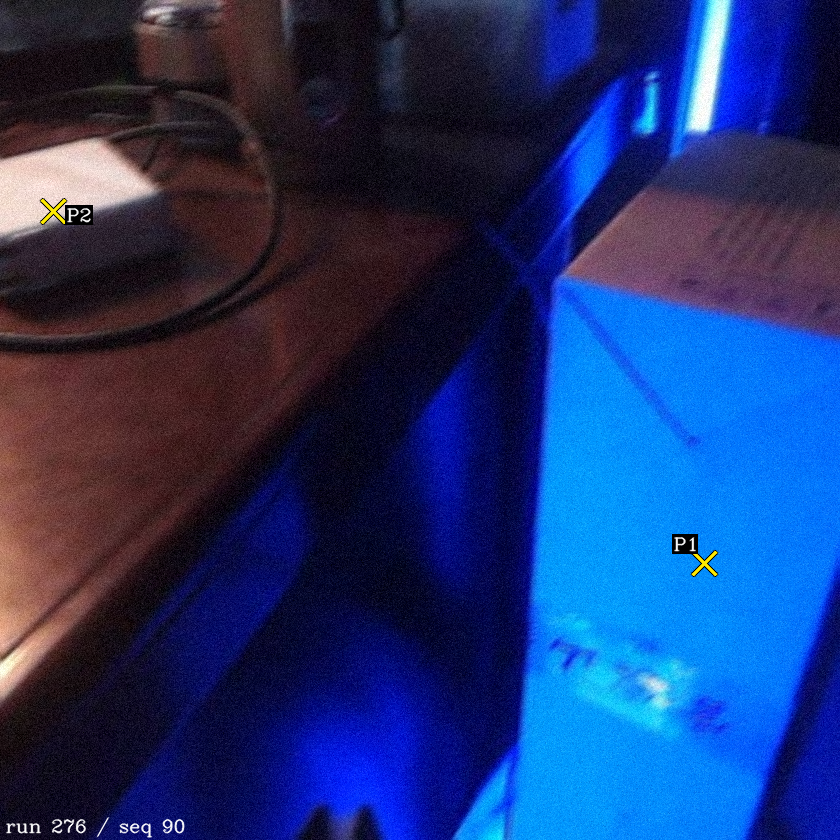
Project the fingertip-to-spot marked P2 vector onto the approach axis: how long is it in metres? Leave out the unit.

0.320

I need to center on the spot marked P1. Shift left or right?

right

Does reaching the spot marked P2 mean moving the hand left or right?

left

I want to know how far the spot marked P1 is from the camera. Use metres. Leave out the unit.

0.366

